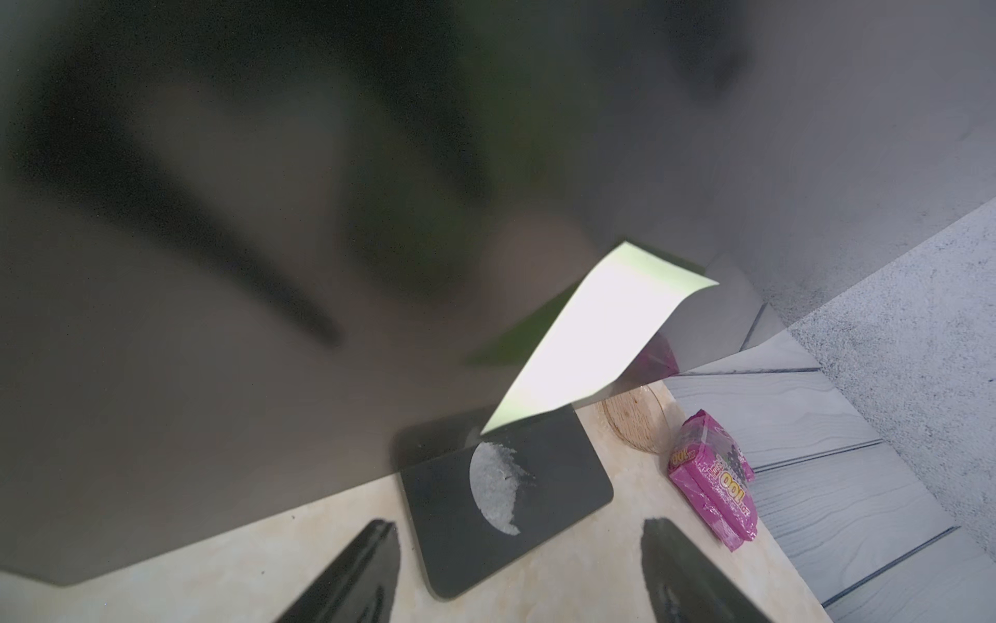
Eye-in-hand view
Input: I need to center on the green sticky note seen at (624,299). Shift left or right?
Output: Right
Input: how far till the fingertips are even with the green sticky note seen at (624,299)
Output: About 4.0 cm
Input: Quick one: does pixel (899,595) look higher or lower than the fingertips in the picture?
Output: Lower
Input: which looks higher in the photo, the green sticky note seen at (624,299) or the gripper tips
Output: The green sticky note seen at (624,299)
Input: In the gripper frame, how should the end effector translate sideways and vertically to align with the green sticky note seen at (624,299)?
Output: Right by 3.8 cm; up by 4.4 cm
